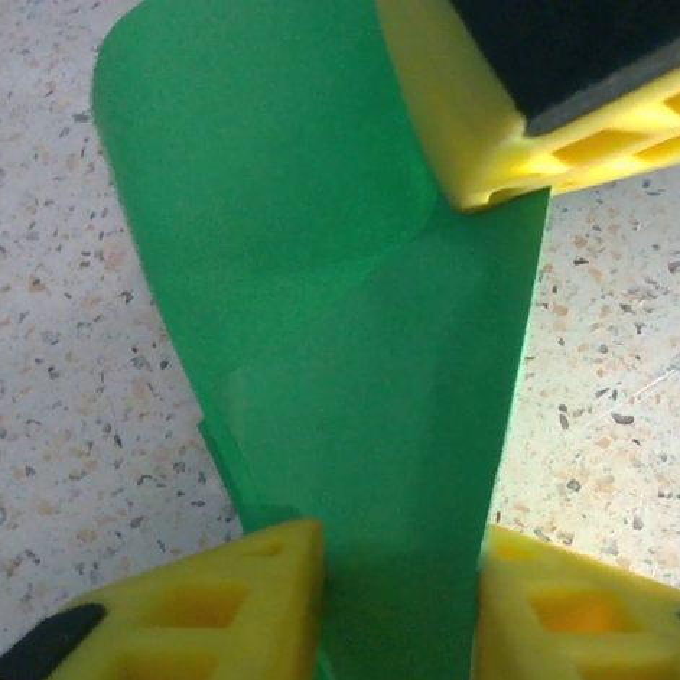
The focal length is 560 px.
Projected onto the approach axis, the distance from the fingertips to the green paper near (344, 314) comes to 1.5in.
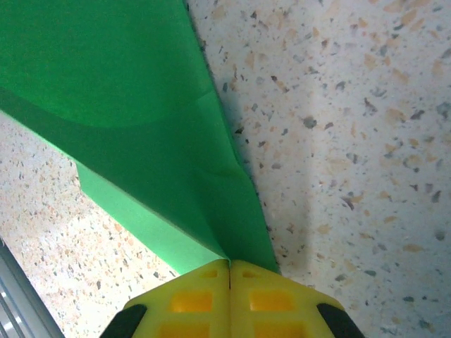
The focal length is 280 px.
Projected onto the approach axis, the distance from the fingertips to the green paper near (107, 77) comes to 1.6in.
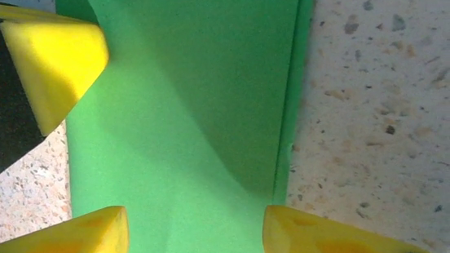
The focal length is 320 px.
Projected onto the approach axis, the distance from the fingertips to the green paper near (181, 133) comes to 1.1in.
